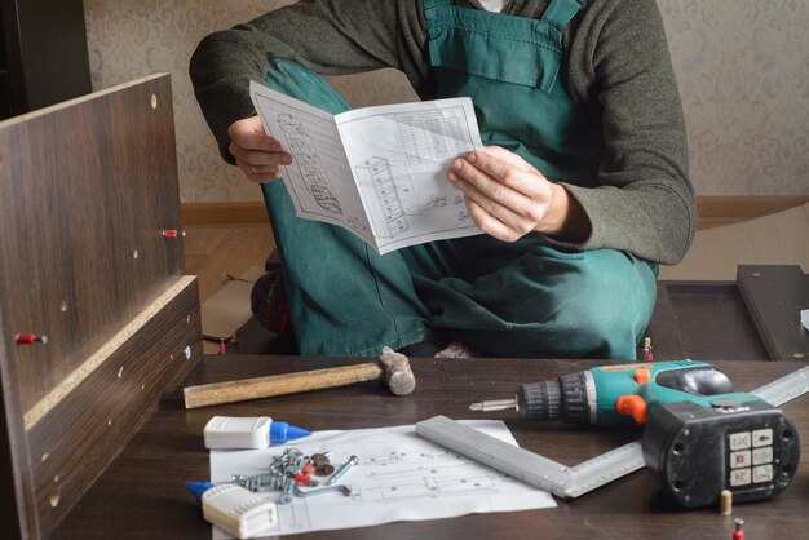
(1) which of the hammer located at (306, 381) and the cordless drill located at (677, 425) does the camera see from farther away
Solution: the hammer
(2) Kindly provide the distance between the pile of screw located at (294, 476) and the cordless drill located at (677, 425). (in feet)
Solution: about 1.2 ft
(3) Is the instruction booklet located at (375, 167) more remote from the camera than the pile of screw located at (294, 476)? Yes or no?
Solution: yes
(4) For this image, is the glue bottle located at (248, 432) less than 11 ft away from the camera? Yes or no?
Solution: yes
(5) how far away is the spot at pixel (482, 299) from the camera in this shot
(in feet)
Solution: about 7.3 ft
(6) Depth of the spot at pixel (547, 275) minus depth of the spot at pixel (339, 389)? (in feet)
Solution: about 1.1 ft
